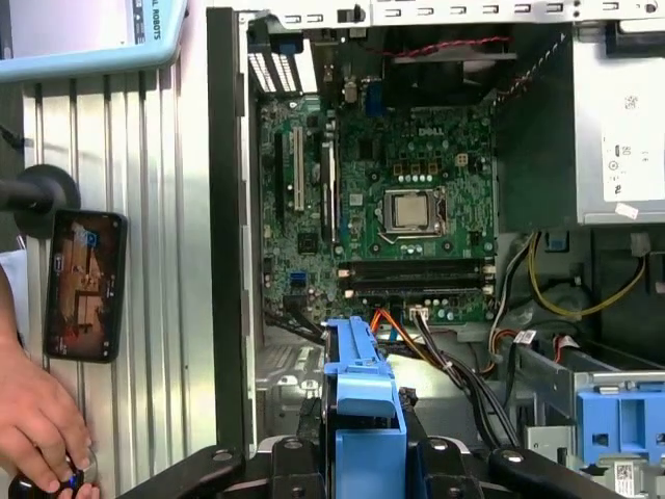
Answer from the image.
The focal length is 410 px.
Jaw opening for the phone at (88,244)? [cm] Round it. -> 8
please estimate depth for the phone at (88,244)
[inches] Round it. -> 18
